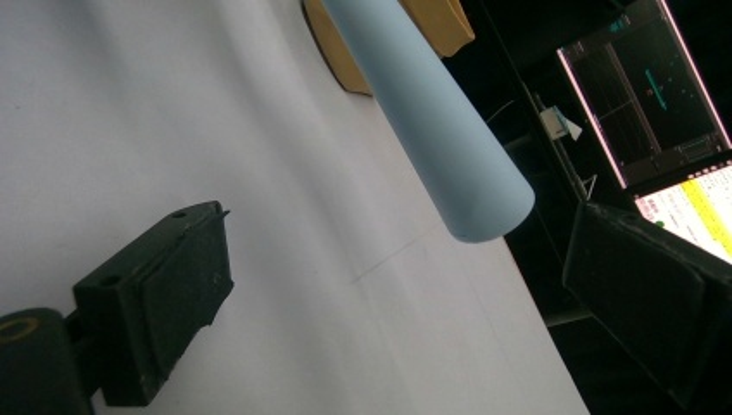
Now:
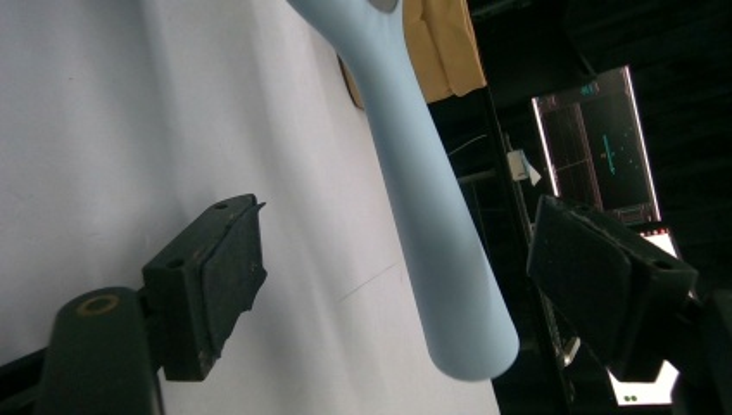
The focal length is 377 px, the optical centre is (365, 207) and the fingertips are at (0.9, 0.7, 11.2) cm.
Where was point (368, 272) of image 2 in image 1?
[399, 240]
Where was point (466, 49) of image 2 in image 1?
[441, 4]
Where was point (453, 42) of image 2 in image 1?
[425, 1]
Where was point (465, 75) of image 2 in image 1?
[448, 32]
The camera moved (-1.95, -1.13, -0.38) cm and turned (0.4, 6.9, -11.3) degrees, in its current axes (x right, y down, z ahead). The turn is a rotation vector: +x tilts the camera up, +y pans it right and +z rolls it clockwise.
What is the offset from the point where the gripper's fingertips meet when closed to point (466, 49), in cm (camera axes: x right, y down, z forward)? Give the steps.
Same point in image 1: (441, 4)
Lens distortion: small
Without the rotation = (441, 4) rotated by (-0.4, -6.9, 11.3) degrees = (432, 26)
Parallax in x = 432 - 466 = -34 px
Pixels from centre = 432 - 365 = 67 px
Depth = (focal length * move right - pixels from centre * move ahead) / parallax = (377 * (-1.95) - 67 * (-0.38)) / (-34) = (-735.15 - (-25.46)) / (-34) = -709.69 / (-34) = 20.9 cm
Right of the camera = (x - centre x) * depth / focal length = (466 - 365) * 20.9 / 377 = 5.6 cm
Down from the camera = (y - centre y) * depth / focal length = (49 - 207) * 20.9 / 377 = -8.8 cm
From the fingertips = (right, down, depth) - fingertips = (5.6, -8.8, 20.9) - (0.9, 0.7, 11.2) = (4.7, -9.5, 9.7) cm
Would closing now pinch that exact spot? no
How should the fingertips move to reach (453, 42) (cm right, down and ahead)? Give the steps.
Same point in image 1: (425, 1)
Lens distortion: small
Without the rotation = (425, 1) rotated by (-0.4, -6.9, 11.3) degrees = (417, 19)
Parallax in x = 417 - 453 = -36 px
Pixels from centre = 417 - 365 = 52 px
Depth = (focal length * move right - pixels from centre * move ahead) / parallax = (377 * (-1.95) - 52 * (-0.38)) / (-36) = (-735.15 - (-19.76)) / (-36) = -715.39 / (-36) = 19.9 cm
Right of the camera = (x - centre x) * depth / focal length = (453 - 365) * 19.9 / 377 = 4.6 cm
Down from the camera = (y - centre y) * depth / focal length = (42 - 207) * 19.9 / 377 = -8.7 cm
From the fingertips = (right, down, depth) - fingertips = (4.6, -8.7, 19.9) - (0.9, 0.7, 11.2) = (3.7, -9.4, 8.7) cm
Would closing now pinch that exact spot? no
